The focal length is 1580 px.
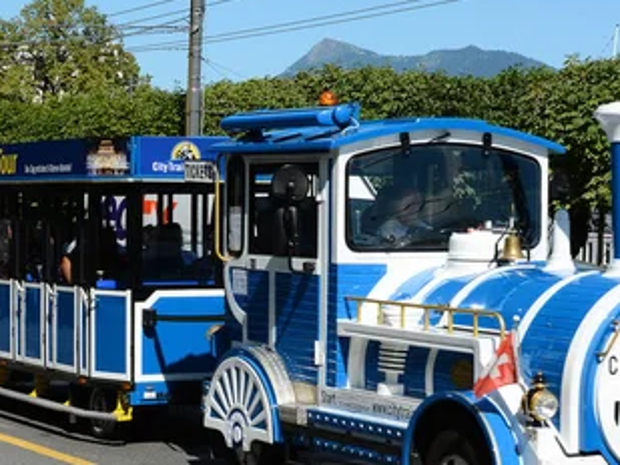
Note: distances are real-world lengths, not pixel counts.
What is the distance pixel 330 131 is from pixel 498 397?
2608mm

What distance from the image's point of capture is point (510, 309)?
8.81 metres

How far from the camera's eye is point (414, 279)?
32.8ft

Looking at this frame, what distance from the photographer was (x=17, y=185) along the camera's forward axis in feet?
50.8

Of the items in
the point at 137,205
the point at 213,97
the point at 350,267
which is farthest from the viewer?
the point at 213,97

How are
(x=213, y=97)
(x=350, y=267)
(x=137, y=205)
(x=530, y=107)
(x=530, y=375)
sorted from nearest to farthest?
(x=530, y=375)
(x=350, y=267)
(x=137, y=205)
(x=530, y=107)
(x=213, y=97)

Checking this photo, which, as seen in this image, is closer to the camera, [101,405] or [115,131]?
[101,405]

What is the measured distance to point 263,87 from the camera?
4270 cm

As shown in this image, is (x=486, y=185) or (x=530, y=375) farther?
(x=486, y=185)

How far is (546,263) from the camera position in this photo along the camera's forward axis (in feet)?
31.8

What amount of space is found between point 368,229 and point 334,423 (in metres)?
1.26

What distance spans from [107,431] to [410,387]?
5046 millimetres

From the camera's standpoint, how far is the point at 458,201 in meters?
10.5

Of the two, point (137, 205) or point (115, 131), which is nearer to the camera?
point (137, 205)

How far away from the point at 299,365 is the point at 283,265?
0.68 m

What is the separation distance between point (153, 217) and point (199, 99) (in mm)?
11483

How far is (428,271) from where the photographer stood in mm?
10056

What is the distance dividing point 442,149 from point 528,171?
741 millimetres

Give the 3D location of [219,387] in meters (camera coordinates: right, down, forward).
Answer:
(-0.64, 1.10, 11.18)

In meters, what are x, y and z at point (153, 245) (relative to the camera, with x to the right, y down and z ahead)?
(-1.35, 0.11, 13.67)

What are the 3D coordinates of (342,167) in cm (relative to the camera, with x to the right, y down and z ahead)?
(21, -42, 1010)

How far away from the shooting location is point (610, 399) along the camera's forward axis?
328 inches

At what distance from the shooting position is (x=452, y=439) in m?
8.84
